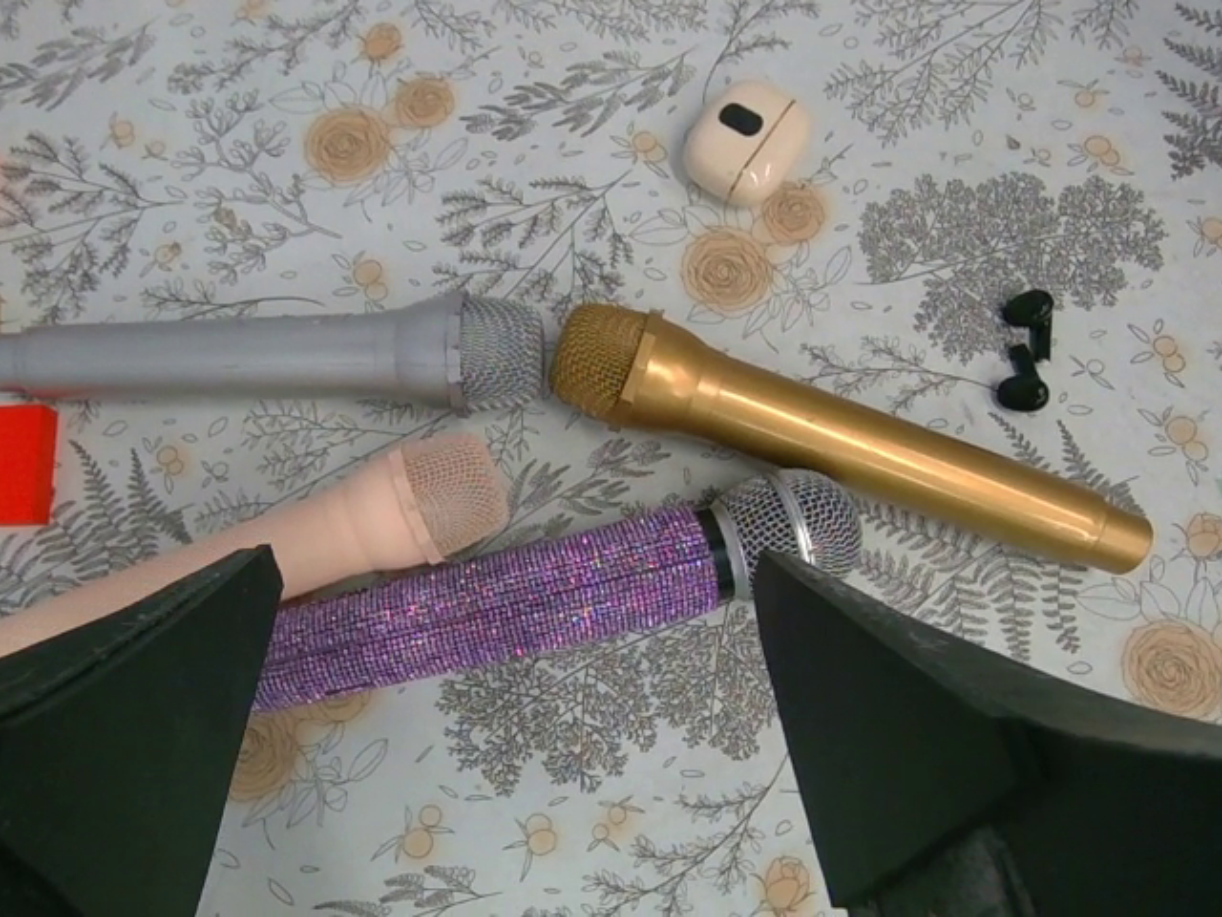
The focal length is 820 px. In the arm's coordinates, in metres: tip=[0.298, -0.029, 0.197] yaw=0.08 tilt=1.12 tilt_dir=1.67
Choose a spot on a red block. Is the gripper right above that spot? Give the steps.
Red block: pixel (21, 425)
Going straight down, the gripper lands at: (535, 622)
Offset right in the picture: about -0.216 m
Offset up in the picture: about 0.083 m
Picture right, in the arm's axes = (cos(yaw), sin(yaw)) = (cos(0.08), sin(0.08)) = (0.997, 0.080)
Picture up, in the arm's axes = (-sin(yaw), cos(yaw)) = (-0.080, 0.997)
Move = offset right * picture right + offset up * picture up = -0.216 * (0.997, 0.080) + 0.083 * (-0.080, 0.997) = (-0.222, 0.065) m
Target = tip + move = (0.298, -0.029) + (-0.222, 0.065) = (0.076, 0.036) m
Distance to move = sqrt((-0.222)^2 + 0.065^2) = 0.231 m
Lined up (within 0.02 m)? 0.231 >= 0.02, so no
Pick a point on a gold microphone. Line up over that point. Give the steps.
Gold microphone: pixel (640, 373)
Going straight down, the gripper lands at: (535, 622)
Offset right in the picture: about 0.039 m
Offset up in the picture: about 0.089 m
Picture right, in the arm's axes = (cos(yaw), sin(yaw)) = (cos(0.08), sin(0.08)) = (0.997, 0.080)
Picture up, in the arm's axes = (-sin(yaw), cos(yaw)) = (-0.080, 0.997)
Move = offset right * picture right + offset up * picture up = 0.039 * (0.997, 0.080) + 0.089 * (-0.080, 0.997) = (0.032, 0.092) m
Target = tip + move = (0.298, -0.029) + (0.032, 0.092) = (0.330, 0.063) m
Distance to move = sqrt(0.032^2 + 0.092^2) = 0.097 m
Lined up already (within 0.02 m)? 0.097 >= 0.02, so no
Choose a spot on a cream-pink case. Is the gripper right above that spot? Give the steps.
Cream-pink case: pixel (747, 138)
Going straight down, the gripper lands at: (535, 622)
Offset right in the picture: about 0.089 m
Offset up in the picture: about 0.202 m
Picture right, in the arm's axes = (cos(yaw), sin(yaw)) = (cos(0.08), sin(0.08)) = (0.997, 0.080)
Picture up, in the arm's axes = (-sin(yaw), cos(yaw)) = (-0.080, 0.997)
Move = offset right * picture right + offset up * picture up = 0.089 * (0.997, 0.080) + 0.202 * (-0.080, 0.997) = (0.073, 0.209) m
Target = tip + move = (0.298, -0.029) + (0.073, 0.209) = (0.371, 0.180) m
Distance to move = sqrt(0.073^2 + 0.209^2) = 0.221 m
Lined up (within 0.02 m)? 0.221 >= 0.02, so no
